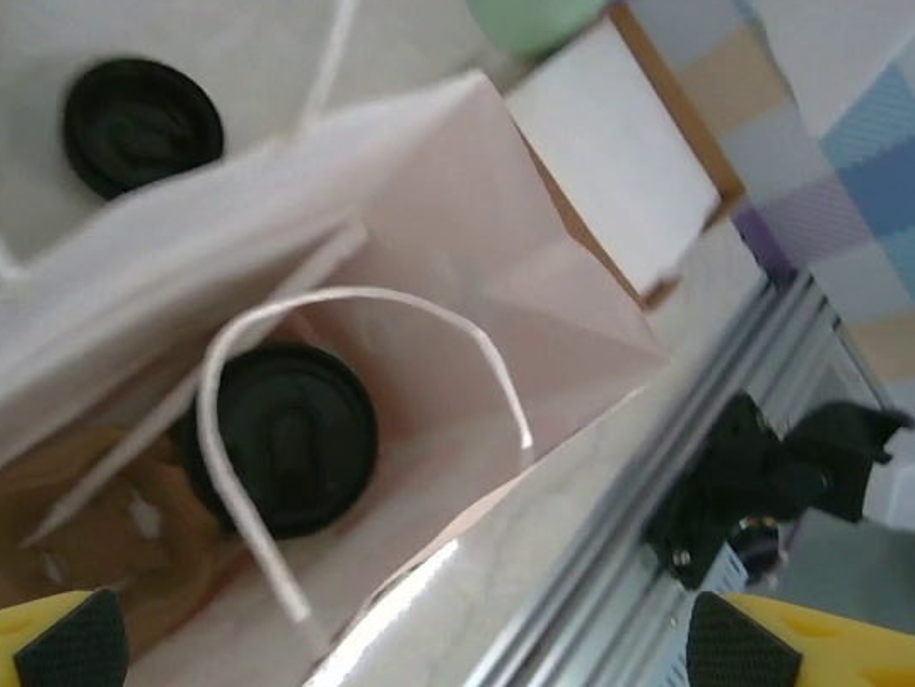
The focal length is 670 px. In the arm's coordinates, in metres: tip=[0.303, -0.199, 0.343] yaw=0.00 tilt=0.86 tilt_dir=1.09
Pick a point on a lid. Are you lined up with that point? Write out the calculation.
Lid: at (140, 123)
Spot straight below the gripper: (135, 590)
Gap right in the picture ≈ -0.023 m
Gap up in the picture ≈ 0.265 m
Picture right, in the arm's axes = (cos(yaw), sin(yaw)) = (cos(0.00), sin(0.00)) = (1.000, 0.000)
Picture up, in the arm's axes = (-sin(yaw), cos(yaw)) = (0.000, 1.000)
Move = gap right * picture right + gap up * picture up = -0.023 * (1.000, 0.000) + 0.265 * (0.000, 1.000) = (-0.023, 0.265) m
Target = tip + move = (0.303, -0.199) + (-0.023, 0.265) = (0.280, 0.066) m
Length of the move = sqrt((-0.023)^2 + 0.265^2) = 0.266 m
Lined up (within 0.02 m)? 0.266 >= 0.02, so no
